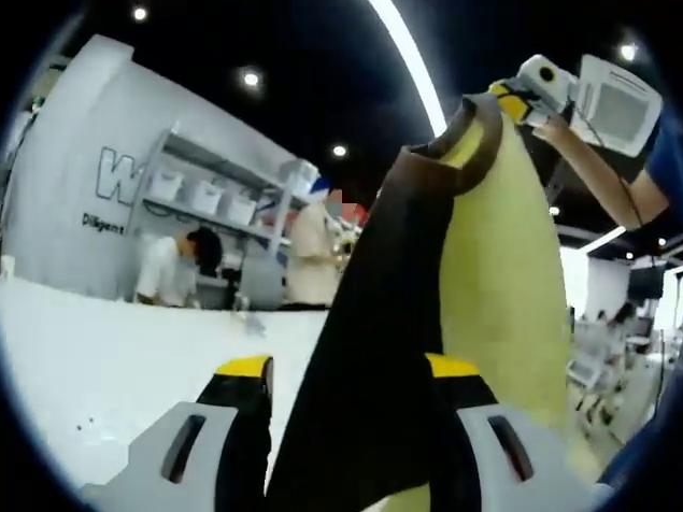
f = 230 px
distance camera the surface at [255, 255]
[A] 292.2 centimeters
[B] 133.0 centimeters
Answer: [A]
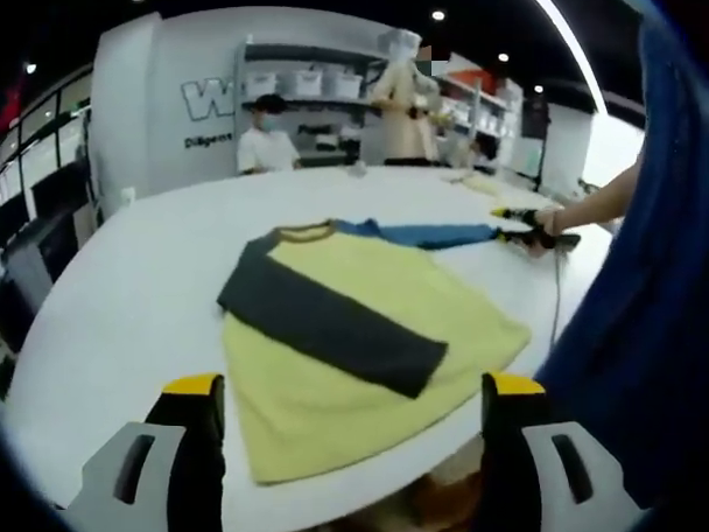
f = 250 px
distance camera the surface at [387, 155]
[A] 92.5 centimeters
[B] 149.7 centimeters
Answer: [B]
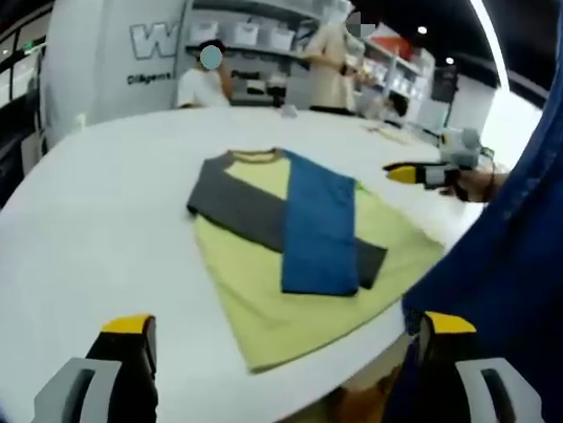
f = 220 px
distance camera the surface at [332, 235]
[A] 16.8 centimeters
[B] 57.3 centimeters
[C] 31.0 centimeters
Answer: [C]
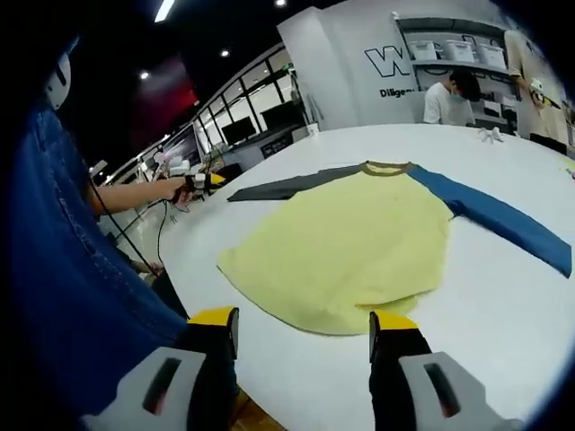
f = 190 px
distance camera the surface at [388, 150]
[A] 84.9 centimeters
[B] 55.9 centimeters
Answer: [B]
